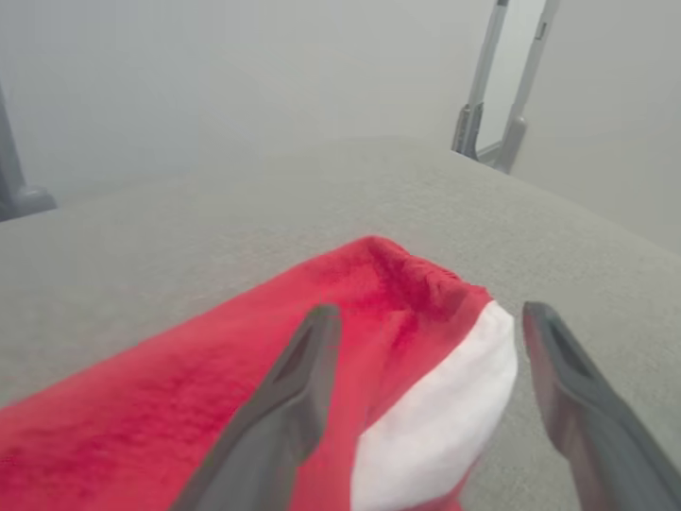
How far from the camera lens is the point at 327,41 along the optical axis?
0.77 metres

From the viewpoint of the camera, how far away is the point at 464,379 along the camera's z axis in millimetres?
163

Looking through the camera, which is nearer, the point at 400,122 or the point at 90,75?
the point at 90,75

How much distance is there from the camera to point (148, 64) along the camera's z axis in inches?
24.21

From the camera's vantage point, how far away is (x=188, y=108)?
2.212 feet

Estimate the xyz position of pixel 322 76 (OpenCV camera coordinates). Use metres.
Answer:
(-0.026, -0.293, 0.798)

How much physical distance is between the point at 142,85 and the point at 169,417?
1.808ft

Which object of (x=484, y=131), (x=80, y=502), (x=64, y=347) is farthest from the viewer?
(x=484, y=131)

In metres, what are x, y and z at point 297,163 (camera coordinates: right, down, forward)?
(-0.038, -0.087, 0.469)

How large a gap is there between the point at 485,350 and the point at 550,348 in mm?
87

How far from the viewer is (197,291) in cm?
27.4

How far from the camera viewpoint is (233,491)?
0.211 feet

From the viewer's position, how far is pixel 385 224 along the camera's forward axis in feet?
1.23

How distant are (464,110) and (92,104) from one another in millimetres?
821

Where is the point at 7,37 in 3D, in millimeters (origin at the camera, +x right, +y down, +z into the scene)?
(-315, -209, 515)

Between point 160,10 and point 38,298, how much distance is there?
450 millimetres

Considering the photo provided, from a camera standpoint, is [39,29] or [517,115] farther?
[517,115]

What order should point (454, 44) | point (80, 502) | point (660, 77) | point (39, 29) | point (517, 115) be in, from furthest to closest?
point (517, 115) → point (454, 44) → point (660, 77) → point (39, 29) → point (80, 502)

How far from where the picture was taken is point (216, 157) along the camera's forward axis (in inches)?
28.97

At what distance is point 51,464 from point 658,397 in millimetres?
287

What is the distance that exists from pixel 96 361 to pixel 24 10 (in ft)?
1.47

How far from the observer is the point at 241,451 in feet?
0.23

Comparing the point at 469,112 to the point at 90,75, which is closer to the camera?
the point at 90,75
